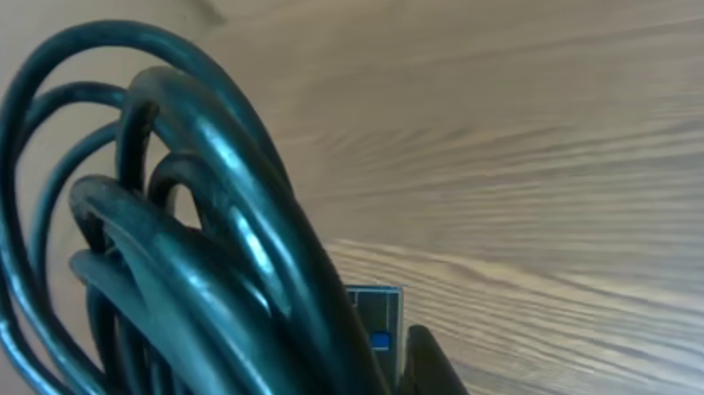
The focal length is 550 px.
Give me the depth of the spot at pixel column 467, row 246. I need it in cm. Just the number.
41.7
The spot at pixel column 316, row 268 and the spot at pixel column 670, row 51: which of them is farther from the lens?
spot at pixel column 670, row 51
I'd like the distance from the camera to the spot at pixel column 440, row 236. I need it in cm. Just the number.
43.8
How far into the scene is the spot at pixel column 267, row 285, counting from the camera in cm? Just the number.
7.2
what is distance of the spot at pixel column 304, row 255 to the camera
I need it in cm. Just the number.
7.1
What's the as-the-crow-flies distance from the spot at pixel column 267, row 285 to the spot at pixel column 316, row 268 in cm? Just the number.
0.7
Please tell me the depth of the spot at pixel column 329, row 353 as seen from the camera. I need it in cm. Just the number.
6.7
how far is the spot at pixel column 467, row 246 from the spot at pixel column 304, row 255 in real life
I need it in cm. Just the number.
36.0
